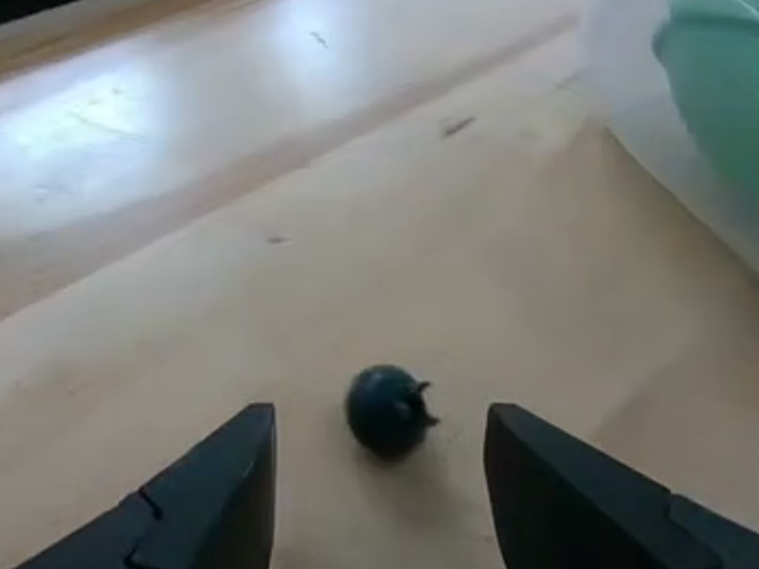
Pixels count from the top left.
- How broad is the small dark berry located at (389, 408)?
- about 0.016 m
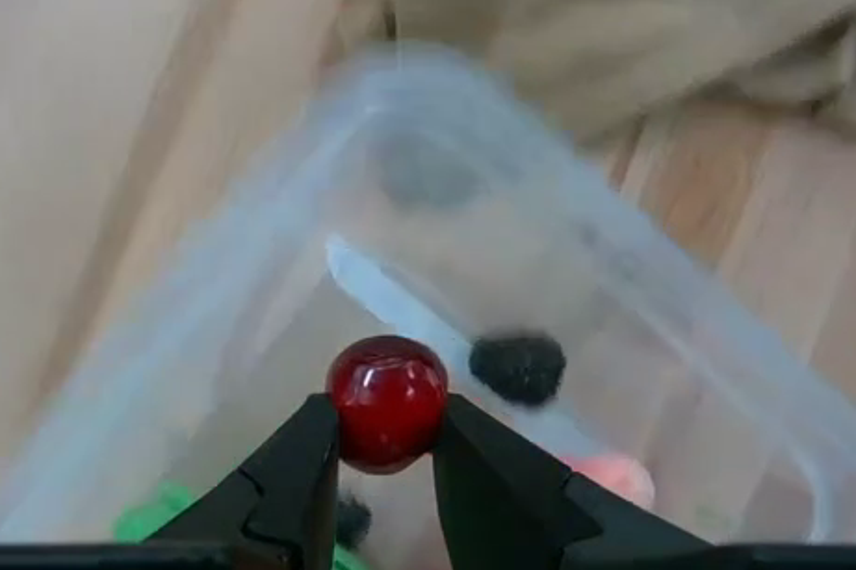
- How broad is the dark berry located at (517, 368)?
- about 0.027 m
